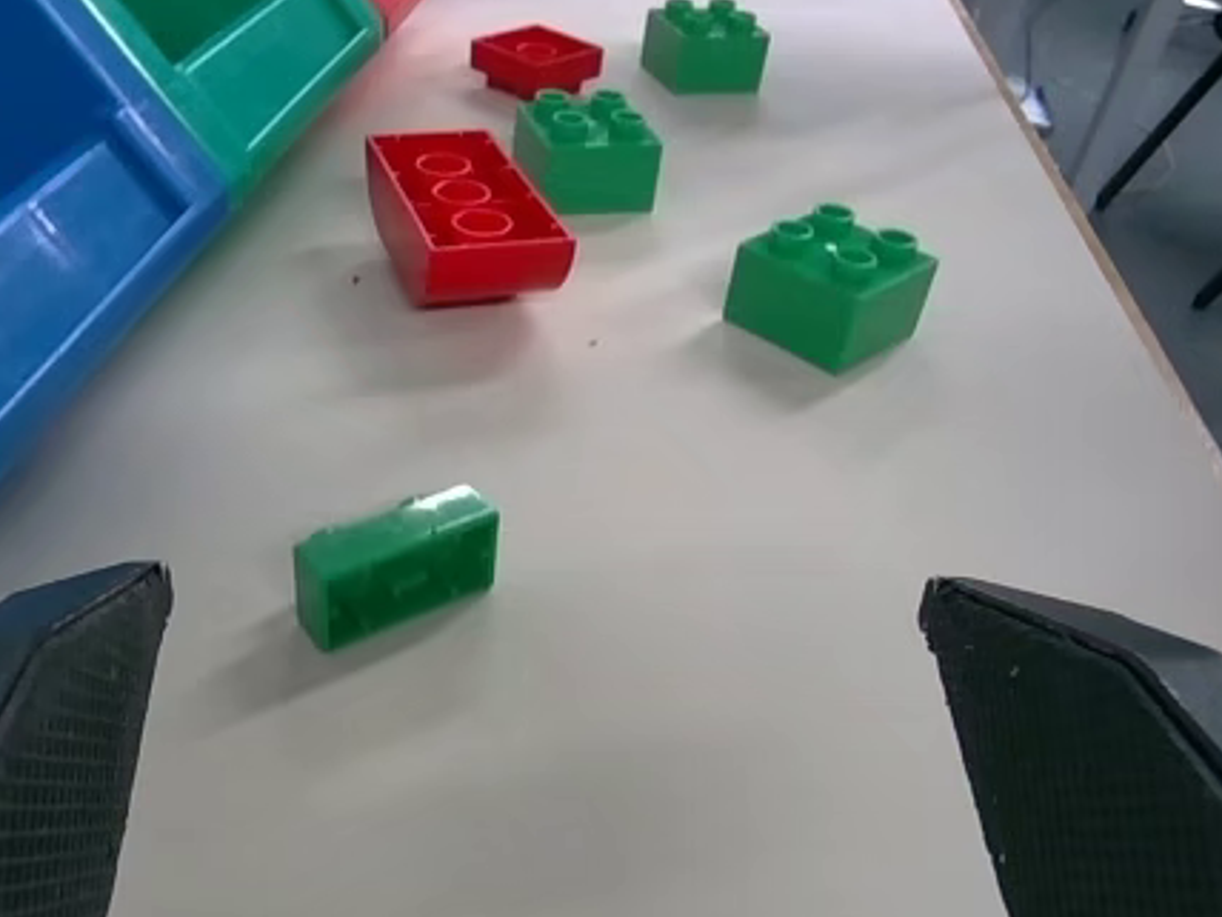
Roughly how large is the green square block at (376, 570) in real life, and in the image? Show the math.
Physical span ≈ 3.3 cm
Edge pixels: (298, 601), (498, 523)
Span in the image = √((498 − 298)² + (601 − 523)²) = 215 px
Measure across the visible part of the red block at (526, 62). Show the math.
Physical span ≈ 4.1 cm
Edge pixels: (472, 62), (601, 62)
Span in the image = 601 − 472 = 129 px
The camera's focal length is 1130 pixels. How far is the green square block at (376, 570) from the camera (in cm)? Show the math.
Distance = focal length × physical span ÷ span in the image = 1130 × 3.3 ÷ 215 = 17.3 cm
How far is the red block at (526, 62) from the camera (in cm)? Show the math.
Distance = focal length × physical span ÷ span in the image = 1130 × 4.1 ÷ 129 = 35.9 cm
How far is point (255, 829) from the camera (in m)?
0.148
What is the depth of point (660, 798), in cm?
15.5
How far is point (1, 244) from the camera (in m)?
0.171
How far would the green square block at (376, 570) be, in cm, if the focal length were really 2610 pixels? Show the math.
Distance = focal length × physical span ÷ span in the image = 2610 × 3.3 ÷ 215 = 40.1 cm
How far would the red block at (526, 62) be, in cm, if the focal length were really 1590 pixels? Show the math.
Distance = focal length × physical span ÷ span in the image = 1590 × 4.1 ÷ 129 = 50.5 cm
